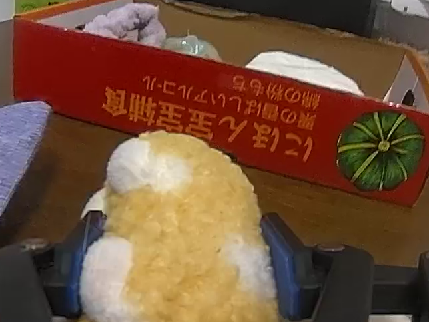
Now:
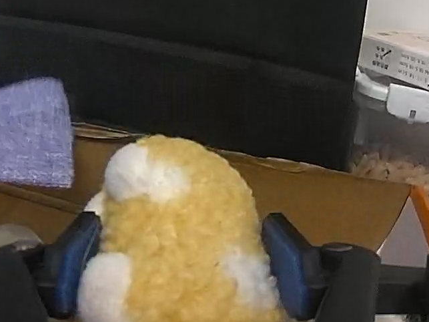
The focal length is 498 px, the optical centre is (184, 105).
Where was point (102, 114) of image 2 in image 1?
[229, 6]
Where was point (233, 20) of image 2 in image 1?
out of view
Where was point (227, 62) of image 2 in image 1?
out of view
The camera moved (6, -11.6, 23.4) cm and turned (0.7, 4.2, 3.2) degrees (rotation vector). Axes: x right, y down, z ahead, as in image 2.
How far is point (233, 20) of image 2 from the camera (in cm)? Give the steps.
In image 1: out of view, so can't triangulate
Depth ≈ 29.0 cm
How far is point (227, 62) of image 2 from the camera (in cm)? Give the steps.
In image 1: out of view, so can't triangulate
Depth ≈ 29.8 cm
